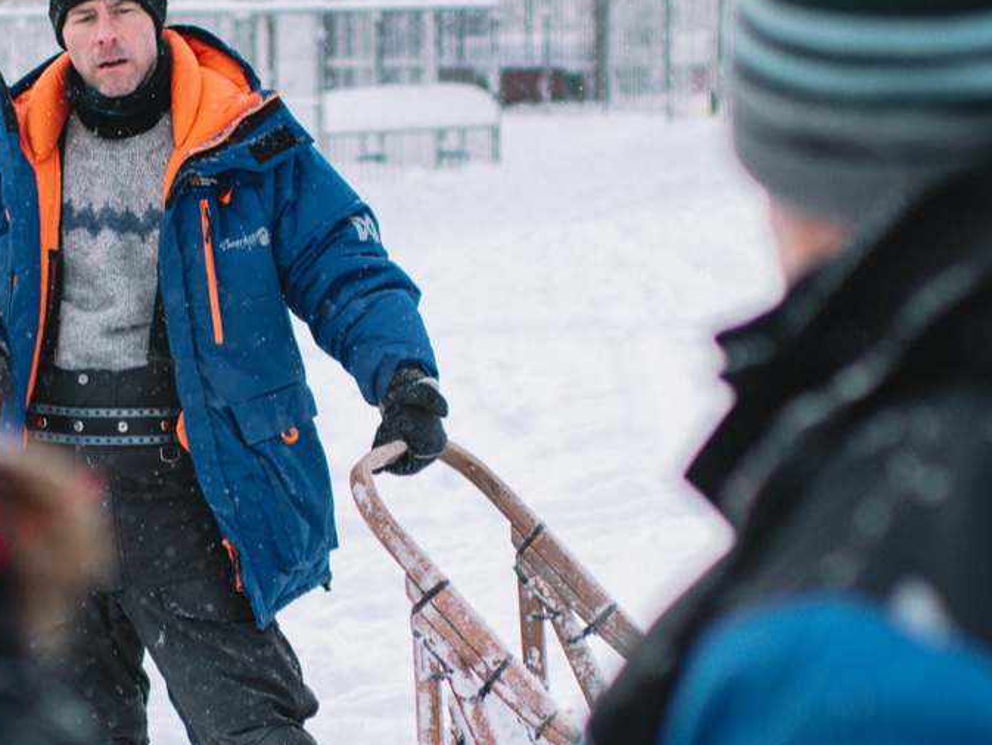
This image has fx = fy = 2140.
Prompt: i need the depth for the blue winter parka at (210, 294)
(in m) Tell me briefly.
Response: About 3.14 m.

